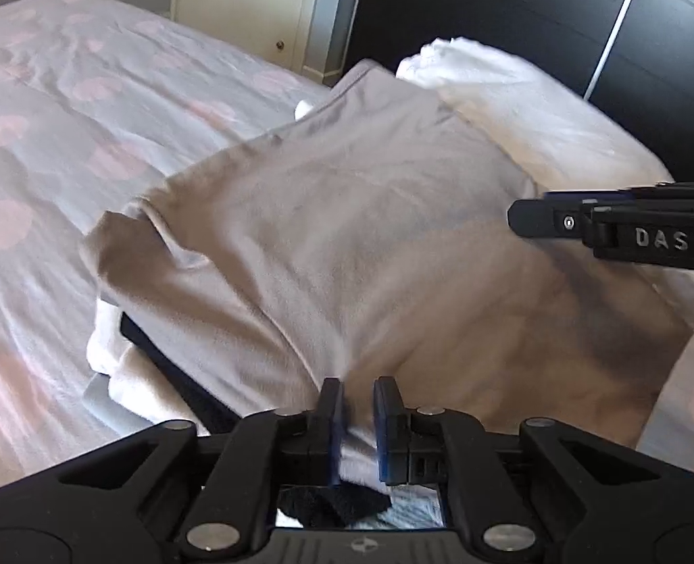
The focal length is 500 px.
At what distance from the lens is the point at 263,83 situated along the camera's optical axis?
2.132ft

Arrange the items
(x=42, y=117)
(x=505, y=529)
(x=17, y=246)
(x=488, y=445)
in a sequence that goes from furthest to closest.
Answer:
(x=42, y=117) > (x=17, y=246) > (x=488, y=445) > (x=505, y=529)

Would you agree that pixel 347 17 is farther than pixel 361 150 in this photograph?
Yes

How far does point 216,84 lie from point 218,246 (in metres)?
0.526

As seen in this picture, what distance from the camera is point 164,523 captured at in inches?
2.78

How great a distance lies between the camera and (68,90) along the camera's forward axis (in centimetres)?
55.5

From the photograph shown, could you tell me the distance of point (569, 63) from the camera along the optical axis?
1276mm

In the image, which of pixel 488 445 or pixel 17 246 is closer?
pixel 488 445

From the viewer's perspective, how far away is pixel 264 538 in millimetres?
62

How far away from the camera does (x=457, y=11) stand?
136.8cm

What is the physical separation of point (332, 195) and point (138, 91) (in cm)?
49.3

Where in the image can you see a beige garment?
(361, 238)

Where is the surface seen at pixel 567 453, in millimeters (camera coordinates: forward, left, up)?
(79, -38, -30)

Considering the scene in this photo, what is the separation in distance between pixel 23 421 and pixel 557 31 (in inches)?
59.58

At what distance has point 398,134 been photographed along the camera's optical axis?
24.8 cm

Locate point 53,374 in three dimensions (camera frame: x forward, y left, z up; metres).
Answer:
(0.290, 0.196, -0.062)

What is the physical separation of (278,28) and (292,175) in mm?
1748

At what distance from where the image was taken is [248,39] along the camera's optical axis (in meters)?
1.822
